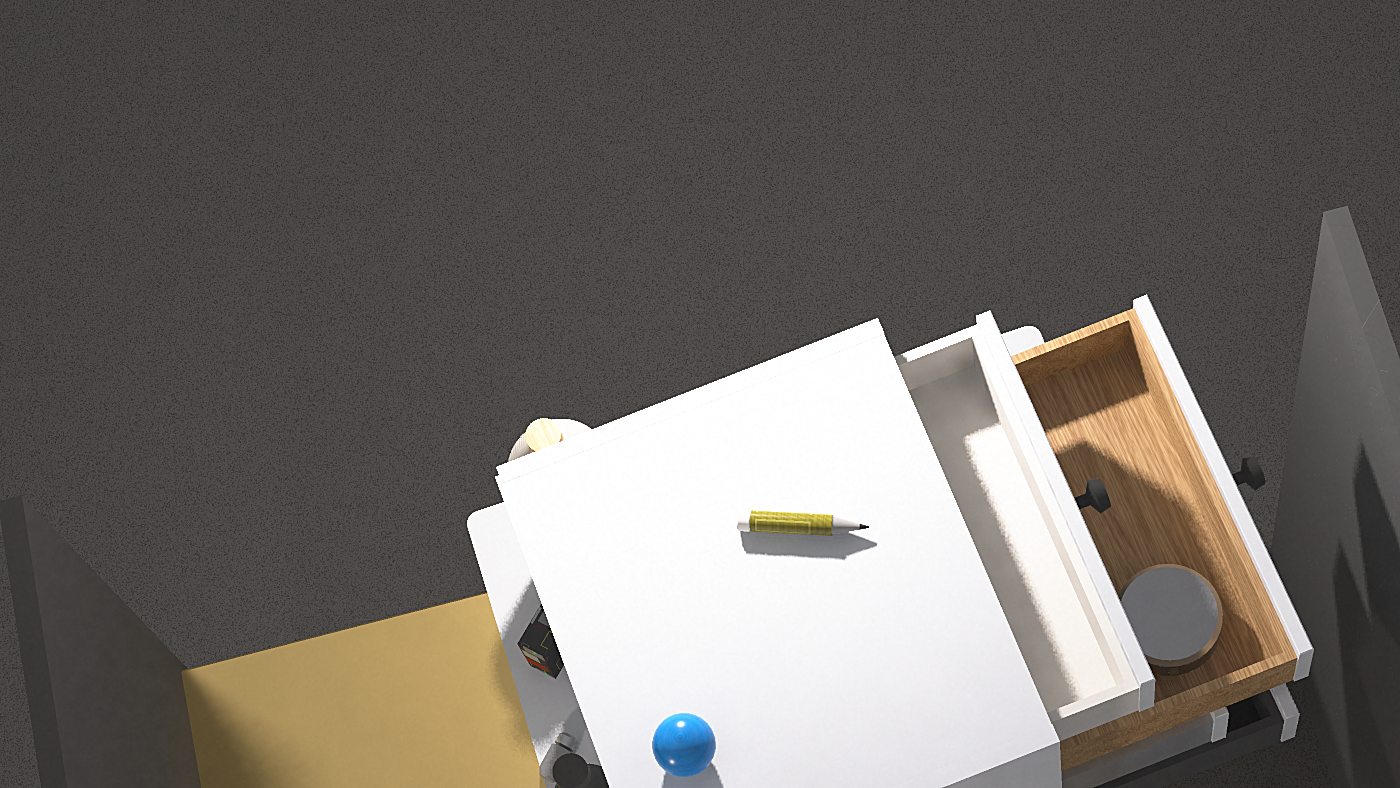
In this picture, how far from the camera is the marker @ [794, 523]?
240 centimeters
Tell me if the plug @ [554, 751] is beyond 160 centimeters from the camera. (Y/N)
Y
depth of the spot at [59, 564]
258 centimeters
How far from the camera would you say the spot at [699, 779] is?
235 centimeters
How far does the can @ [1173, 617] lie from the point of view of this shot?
251 centimeters
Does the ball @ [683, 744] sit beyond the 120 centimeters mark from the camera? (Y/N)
Y
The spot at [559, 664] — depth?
289 centimeters
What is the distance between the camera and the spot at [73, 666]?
254 centimeters
